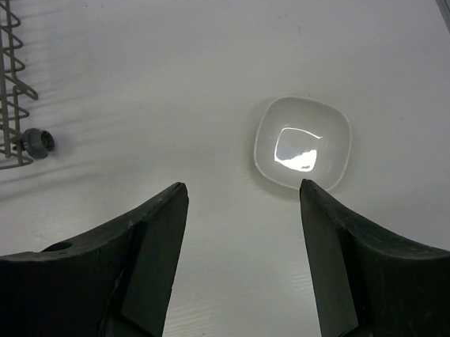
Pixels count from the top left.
Am I closer to the small wheel or to the white bowl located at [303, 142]?
the white bowl
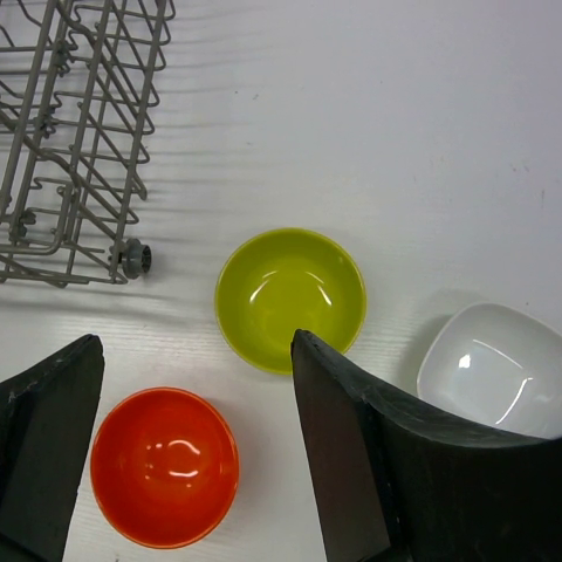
Am I closer to the white bowl located at [498, 369] or to the small grey wheel?
the small grey wheel
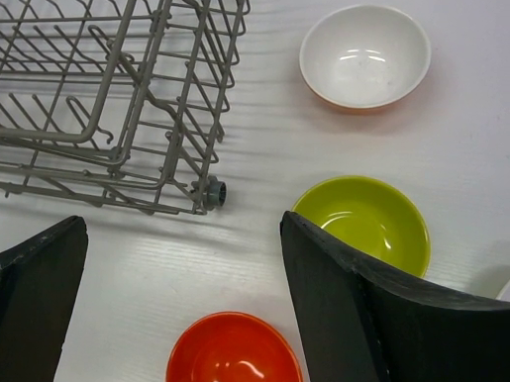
Am I closer to the dish rack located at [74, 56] or to the lime green bowl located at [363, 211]?
the lime green bowl
